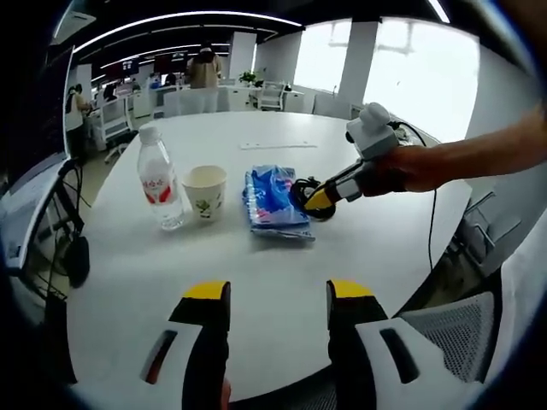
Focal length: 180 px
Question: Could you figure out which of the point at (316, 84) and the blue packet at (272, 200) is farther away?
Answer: the point at (316, 84)

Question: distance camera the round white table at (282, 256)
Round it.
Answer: approx. 27 cm

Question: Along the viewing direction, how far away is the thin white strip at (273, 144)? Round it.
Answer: approx. 60 cm

